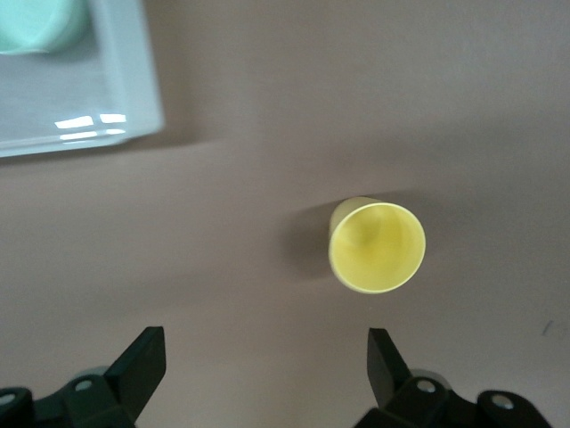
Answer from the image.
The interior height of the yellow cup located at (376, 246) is 79 millimetres.
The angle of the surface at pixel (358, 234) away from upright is 85 deg.
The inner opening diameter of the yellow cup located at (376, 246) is 73 millimetres.
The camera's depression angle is 77 deg.
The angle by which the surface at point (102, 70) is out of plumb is 90 deg.
